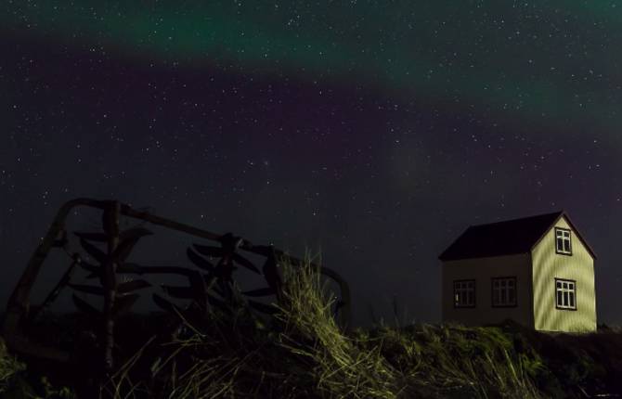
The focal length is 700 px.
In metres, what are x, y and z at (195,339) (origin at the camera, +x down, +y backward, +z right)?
(0.49, -2.44, -0.40)

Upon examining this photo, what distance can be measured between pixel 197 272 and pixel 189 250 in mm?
105

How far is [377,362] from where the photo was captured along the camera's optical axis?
8.18ft

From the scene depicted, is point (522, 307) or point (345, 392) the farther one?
point (522, 307)

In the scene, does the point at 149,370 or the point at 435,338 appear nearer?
the point at 149,370

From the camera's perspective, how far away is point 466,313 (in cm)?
2636

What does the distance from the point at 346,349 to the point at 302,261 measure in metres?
0.44

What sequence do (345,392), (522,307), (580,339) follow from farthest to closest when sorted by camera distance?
(522,307) > (580,339) > (345,392)

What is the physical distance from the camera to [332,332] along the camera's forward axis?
246cm

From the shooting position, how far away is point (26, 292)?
7.97ft

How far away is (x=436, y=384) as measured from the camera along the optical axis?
270 centimetres

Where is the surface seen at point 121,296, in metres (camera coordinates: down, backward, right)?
(0.34, -2.43, -0.66)

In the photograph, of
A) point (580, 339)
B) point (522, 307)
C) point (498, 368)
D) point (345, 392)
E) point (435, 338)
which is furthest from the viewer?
point (522, 307)

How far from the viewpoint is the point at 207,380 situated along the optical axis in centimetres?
238

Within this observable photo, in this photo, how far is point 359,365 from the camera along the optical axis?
2473mm

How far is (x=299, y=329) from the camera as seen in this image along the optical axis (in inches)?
97.5

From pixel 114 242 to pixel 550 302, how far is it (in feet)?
79.6

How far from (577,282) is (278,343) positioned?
85.2 feet

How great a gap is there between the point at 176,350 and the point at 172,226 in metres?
0.46

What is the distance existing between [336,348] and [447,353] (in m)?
1.20

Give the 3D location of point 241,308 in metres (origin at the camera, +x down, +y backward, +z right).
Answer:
(0.40, -2.56, -0.25)

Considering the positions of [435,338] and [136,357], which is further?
[435,338]

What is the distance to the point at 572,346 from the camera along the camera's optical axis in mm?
4191
